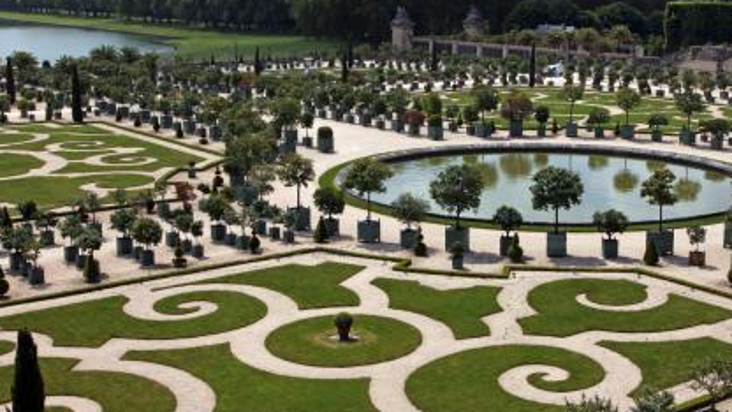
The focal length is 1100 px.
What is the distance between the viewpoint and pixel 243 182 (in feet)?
211

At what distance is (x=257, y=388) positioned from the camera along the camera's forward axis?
34546 millimetres

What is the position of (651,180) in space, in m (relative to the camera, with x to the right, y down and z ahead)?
(13.83, -1.24, 52.69)

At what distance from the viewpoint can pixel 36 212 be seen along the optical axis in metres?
55.8

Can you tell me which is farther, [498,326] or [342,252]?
[342,252]

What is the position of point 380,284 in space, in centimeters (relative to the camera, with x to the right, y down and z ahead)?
(62, 322, 4536)

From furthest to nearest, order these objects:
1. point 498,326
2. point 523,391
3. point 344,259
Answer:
point 344,259, point 498,326, point 523,391

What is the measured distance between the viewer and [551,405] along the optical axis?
107 ft

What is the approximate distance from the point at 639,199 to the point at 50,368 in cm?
3577

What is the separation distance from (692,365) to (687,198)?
29.0 m

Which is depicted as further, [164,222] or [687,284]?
[164,222]

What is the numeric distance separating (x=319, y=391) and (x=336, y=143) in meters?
47.2

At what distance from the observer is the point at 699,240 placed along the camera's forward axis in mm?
47254

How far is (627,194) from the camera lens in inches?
2473

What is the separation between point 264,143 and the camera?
6452 centimetres

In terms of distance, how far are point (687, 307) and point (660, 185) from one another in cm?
1168

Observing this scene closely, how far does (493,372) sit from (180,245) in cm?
1942

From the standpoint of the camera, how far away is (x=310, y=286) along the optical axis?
149ft

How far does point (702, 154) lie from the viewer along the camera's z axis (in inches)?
2944

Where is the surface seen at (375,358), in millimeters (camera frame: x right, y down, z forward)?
(326, 5098, 36910)

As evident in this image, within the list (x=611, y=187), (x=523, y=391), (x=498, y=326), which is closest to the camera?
(x=523, y=391)

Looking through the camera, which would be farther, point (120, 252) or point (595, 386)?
point (120, 252)

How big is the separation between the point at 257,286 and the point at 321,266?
3.69 metres
